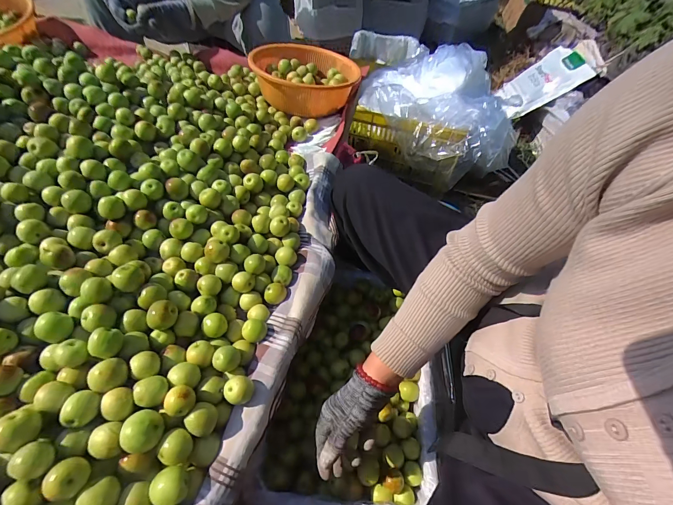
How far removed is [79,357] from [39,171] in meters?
0.33

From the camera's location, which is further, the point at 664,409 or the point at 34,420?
the point at 34,420

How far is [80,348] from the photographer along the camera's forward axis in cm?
36.0

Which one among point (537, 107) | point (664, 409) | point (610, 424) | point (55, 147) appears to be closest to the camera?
point (664, 409)

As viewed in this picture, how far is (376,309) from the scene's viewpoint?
65.3cm

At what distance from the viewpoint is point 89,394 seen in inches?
13.39

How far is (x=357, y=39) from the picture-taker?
146.1cm

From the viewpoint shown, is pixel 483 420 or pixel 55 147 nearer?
pixel 483 420

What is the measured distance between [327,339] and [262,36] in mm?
1070

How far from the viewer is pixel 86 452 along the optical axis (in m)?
0.33

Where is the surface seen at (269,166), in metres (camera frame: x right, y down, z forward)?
(-0.137, -0.174, 0.656)

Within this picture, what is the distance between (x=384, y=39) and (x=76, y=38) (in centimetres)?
121.7

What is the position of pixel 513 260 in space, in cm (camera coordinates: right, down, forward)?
(17.4, 0.8, 31.7)

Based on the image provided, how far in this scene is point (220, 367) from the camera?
0.40 meters

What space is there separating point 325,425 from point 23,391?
34.0cm

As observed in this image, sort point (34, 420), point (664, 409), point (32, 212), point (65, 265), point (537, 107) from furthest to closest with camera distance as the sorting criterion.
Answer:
1. point (537, 107)
2. point (32, 212)
3. point (65, 265)
4. point (34, 420)
5. point (664, 409)

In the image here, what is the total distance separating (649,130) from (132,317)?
1.671 feet

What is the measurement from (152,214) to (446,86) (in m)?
0.94

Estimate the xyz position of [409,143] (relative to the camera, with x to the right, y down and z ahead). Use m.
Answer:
(0.236, -0.350, 1.033)

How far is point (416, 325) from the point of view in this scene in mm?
393

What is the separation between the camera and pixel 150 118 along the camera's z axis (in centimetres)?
65.9

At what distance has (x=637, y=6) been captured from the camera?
5.879 ft

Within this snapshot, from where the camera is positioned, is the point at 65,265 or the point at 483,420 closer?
the point at 483,420
